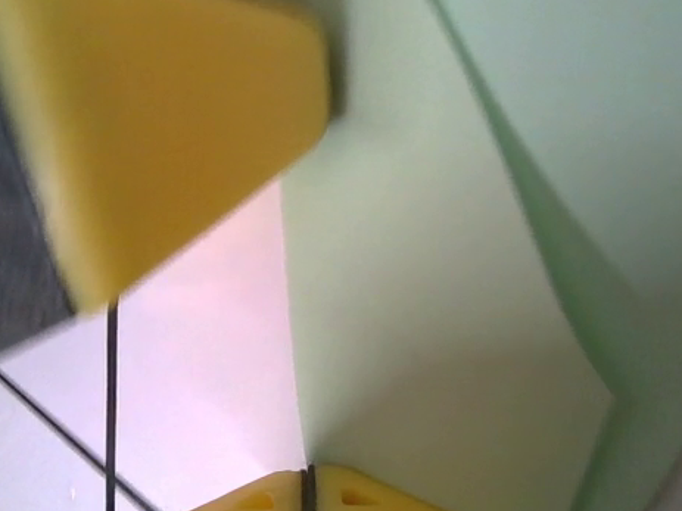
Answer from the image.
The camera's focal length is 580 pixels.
Prompt: Is pixel (x=127, y=307) farther from the camera than pixel (x=513, y=277), or is it the other way around?
Response: pixel (x=127, y=307)

Prompt: How far are pixel (x=606, y=52) and pixel (x=575, y=254) from each other, in cm?
Response: 2.1 centimetres

Prompt: I'm checking: pixel (x=224, y=312) further than 5 centimetres from the camera?
Response: yes

Prompt: Estimate the true distance between pixel (x=155, y=249) and pixel (x=513, y=277). Report lengths in cm.
Response: 4.1 centimetres

